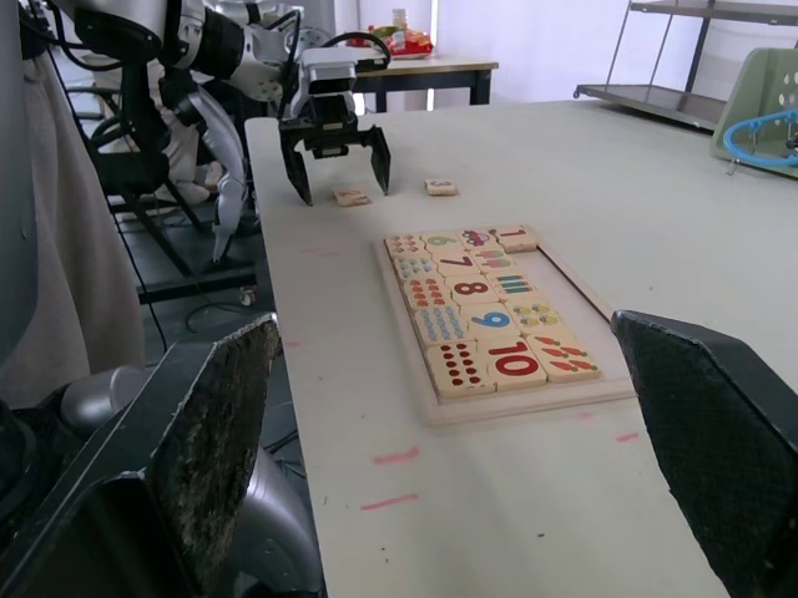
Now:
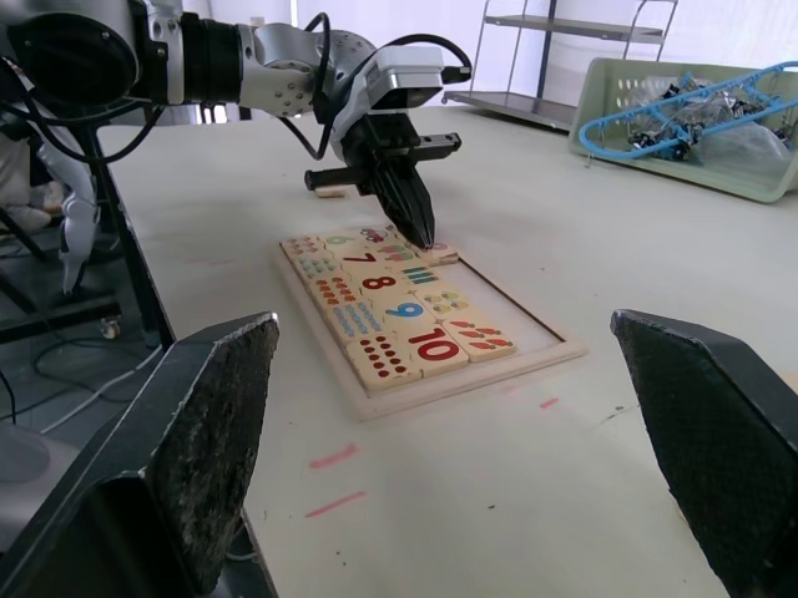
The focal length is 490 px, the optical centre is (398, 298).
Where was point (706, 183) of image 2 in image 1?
out of view
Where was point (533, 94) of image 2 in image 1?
[680, 87]
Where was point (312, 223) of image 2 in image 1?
[418, 222]
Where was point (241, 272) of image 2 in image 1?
[344, 266]
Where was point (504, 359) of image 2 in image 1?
[585, 383]
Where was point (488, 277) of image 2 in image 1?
[586, 292]
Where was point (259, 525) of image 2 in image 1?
[319, 510]
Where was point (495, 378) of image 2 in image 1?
[572, 401]
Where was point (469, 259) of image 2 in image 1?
[570, 272]
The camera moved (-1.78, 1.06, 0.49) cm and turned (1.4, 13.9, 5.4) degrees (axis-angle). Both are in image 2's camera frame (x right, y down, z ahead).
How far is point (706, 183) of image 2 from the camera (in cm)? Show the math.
In image 1: out of view, so can't triangulate
Depth by eye: about 50.2 cm
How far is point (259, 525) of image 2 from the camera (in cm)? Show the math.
In image 1: (319, 510)
Lens distortion: small
Corrected for the turn = (319, 510) rotated by (-1.4, -13.9, -5.4) degrees = (211, 552)
Shift in x = 211 - 259 = -48 px
Pixels from centre = 211 - 398 = -187 px
Depth = (focal length * move right - pixels from centre * move ahead) / shift = (490 * (-1.78) - (-187) * 0.49) / (-48) = (-872.2 - (-91.63)) / (-48) = -780.57 / (-48) = 16.3 cm
